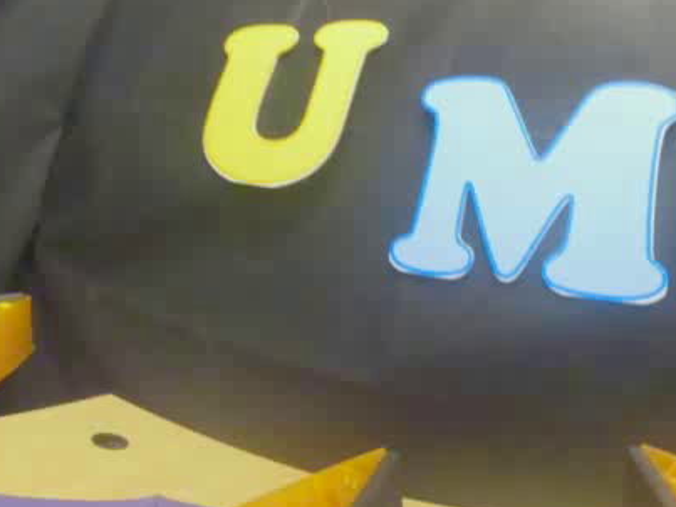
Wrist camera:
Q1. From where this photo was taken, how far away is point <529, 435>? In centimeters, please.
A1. 59.6 centimeters

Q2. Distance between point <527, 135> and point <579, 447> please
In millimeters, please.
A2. 450 millimeters

